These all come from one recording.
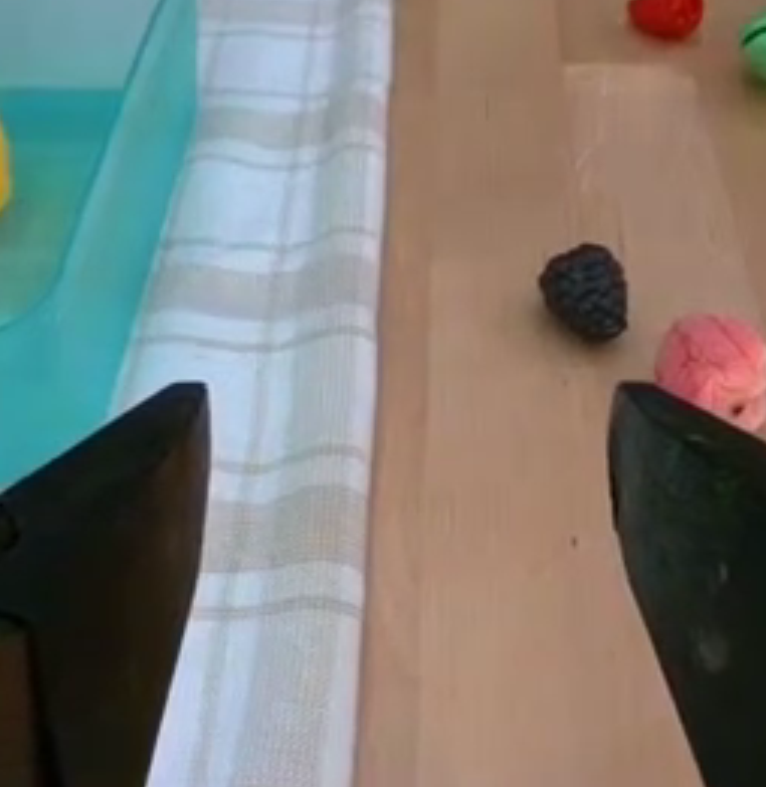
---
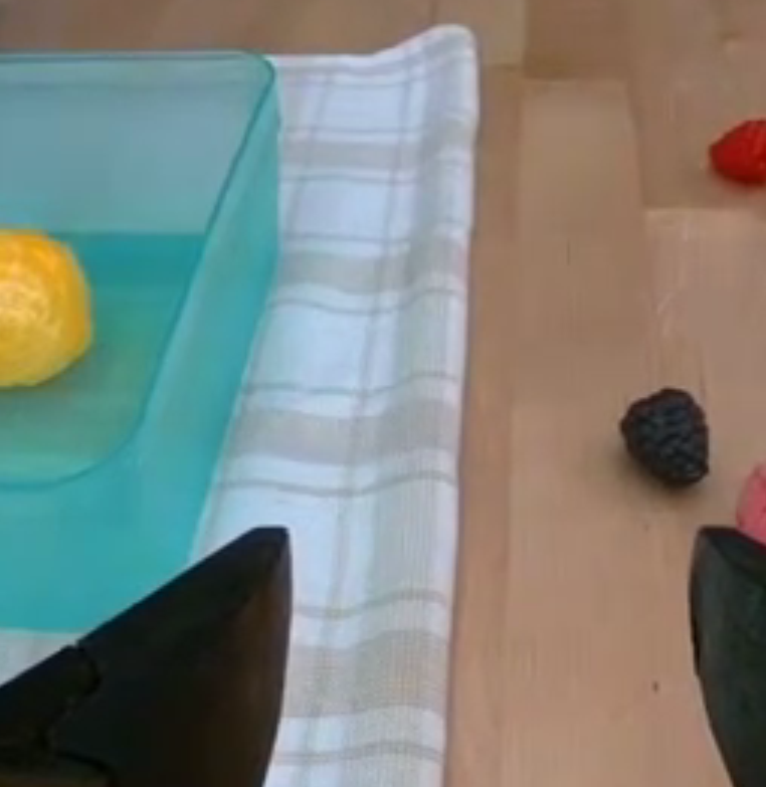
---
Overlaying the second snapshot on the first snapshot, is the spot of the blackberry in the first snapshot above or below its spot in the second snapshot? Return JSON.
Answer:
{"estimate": "above"}
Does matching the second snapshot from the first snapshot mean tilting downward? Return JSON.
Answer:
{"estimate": "no"}
